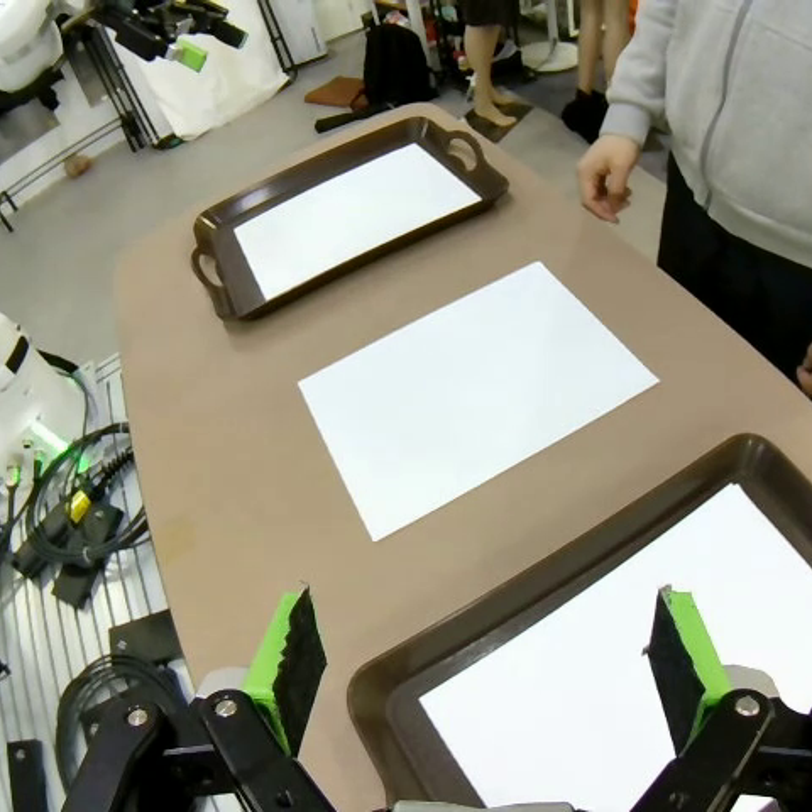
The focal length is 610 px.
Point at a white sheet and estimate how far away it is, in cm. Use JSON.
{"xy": [403, 190], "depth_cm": 78.6}
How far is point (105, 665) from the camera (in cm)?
58.9
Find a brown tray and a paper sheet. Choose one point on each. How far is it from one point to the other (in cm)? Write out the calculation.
Brown tray: pixel (418, 768), depth ≈ 38.4 cm
Paper sheet: pixel (486, 381), depth ≈ 57.9 cm
Difference across the image ≈ 28.9 cm
Depth difference = 57.9 - 38.4 = 19.5 cm
Straight-line distance = √(difference across the image² + depth difference²) = √(28.9² + 19.5²) = 34.9 cm
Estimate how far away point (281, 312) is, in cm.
68.5
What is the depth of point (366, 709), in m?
0.399
